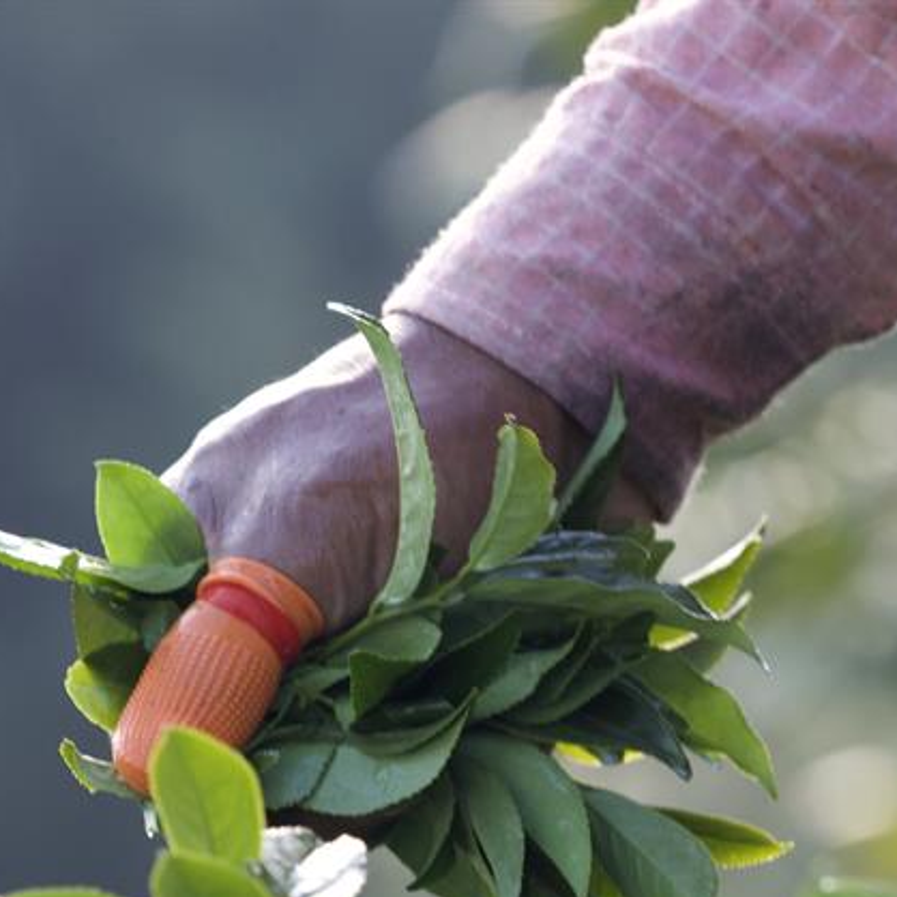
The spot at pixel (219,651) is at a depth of 836 mm.
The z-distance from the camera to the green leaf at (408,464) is 843 mm.
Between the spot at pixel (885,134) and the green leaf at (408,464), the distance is 156 mm.
